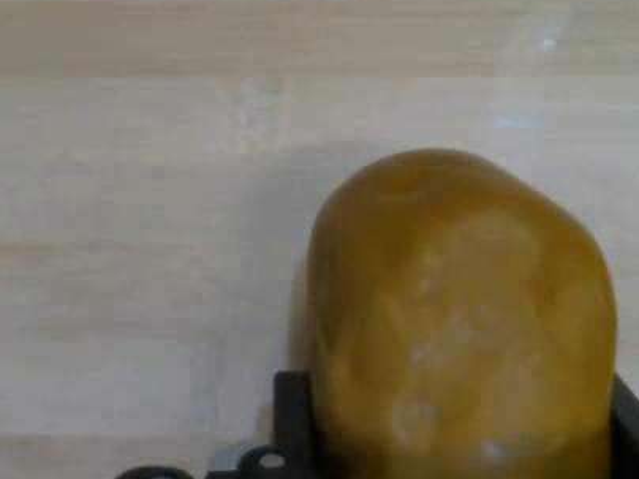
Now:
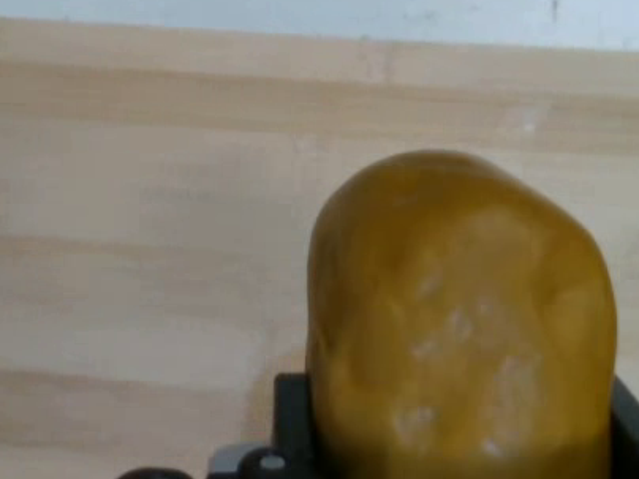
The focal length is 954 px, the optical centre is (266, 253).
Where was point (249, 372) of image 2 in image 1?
[194, 406]
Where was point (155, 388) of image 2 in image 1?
[70, 438]
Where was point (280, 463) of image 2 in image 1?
on the gripper
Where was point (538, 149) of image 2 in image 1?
[560, 72]
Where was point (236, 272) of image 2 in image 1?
[169, 270]
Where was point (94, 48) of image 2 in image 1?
out of view
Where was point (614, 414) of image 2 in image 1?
on the gripper
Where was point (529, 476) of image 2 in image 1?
moved
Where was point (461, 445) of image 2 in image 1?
moved
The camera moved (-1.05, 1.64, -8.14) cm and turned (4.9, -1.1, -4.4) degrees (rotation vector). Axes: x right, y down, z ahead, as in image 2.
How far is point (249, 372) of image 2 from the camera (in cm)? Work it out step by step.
Match in image 1: (194, 406)
Lens distortion: small
Without the rotation = (194, 406) rotated by (-4.9, 1.1, 4.4) degrees = (196, 485)
Shift in y = 485 − 372 = 113 px
Pixels from centre = 485 − 253 = 232 px
Depth = (focal length × move down − pixels from centre × move ahead) / shift = (954 × 1.64 − 232 × (-8.14)) / 113 = (1564.56 − (-1888.48)) / 113 = 3453.04 / 113 = 30.6 cm
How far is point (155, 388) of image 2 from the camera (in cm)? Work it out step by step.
Match in image 1: (70, 438)
Lens distortion: small
Without the rotation = (70, 438) rotated by (-4.9, 1.1, 4.4) degrees = (68, 508)
Shift in y = 508 − 388 = 120 px
Pixels from centre = 508 − 253 = 255 px
Depth = (focal length × move down − pixels from centre × move ahead) / shift = (954 × 1.64 − 255 × (-8.14)) / 120 = (1564.56 − (-2075.7)) / 120 = 3640.26 / 120 = 30.3 cm
